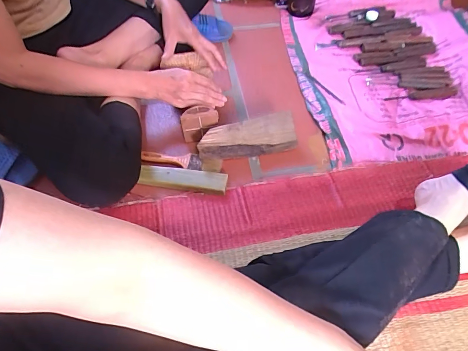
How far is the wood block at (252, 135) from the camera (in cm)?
66.3
